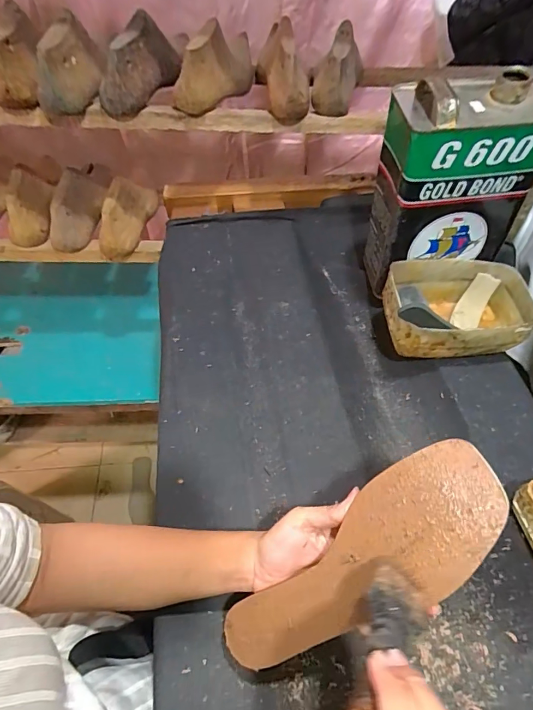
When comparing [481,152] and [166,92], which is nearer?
[481,152]

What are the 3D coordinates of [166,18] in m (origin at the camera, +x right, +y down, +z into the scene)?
(-0.197, -0.665, 0.944)

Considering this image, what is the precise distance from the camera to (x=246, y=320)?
2.000 ft

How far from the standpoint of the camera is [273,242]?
0.713 metres

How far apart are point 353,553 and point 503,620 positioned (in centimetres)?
21.9

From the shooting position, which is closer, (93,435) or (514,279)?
(514,279)

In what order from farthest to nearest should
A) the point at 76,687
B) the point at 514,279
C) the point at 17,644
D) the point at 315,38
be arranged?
the point at 315,38
the point at 514,279
the point at 76,687
the point at 17,644

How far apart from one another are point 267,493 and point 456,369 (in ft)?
0.980

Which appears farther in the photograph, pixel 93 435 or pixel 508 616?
pixel 93 435

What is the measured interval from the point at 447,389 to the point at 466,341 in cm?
6.5

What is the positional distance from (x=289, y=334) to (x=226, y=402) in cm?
13.9

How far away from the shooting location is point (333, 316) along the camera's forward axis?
0.646m

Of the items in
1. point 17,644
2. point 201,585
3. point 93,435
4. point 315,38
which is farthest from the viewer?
point 93,435

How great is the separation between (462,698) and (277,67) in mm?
726

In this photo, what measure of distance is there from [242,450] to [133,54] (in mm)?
518

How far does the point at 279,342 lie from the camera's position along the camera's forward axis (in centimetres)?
58.2

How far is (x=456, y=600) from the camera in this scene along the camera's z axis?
39.3 centimetres

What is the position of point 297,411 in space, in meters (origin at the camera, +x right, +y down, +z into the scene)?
(0.038, 0.072, 0.512)

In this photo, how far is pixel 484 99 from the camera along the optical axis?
50.0 cm

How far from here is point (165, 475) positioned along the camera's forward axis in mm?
456

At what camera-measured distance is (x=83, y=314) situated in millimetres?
983

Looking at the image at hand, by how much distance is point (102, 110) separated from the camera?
596mm

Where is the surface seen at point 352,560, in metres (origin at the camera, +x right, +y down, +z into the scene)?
(0.062, 0.149, 0.291)
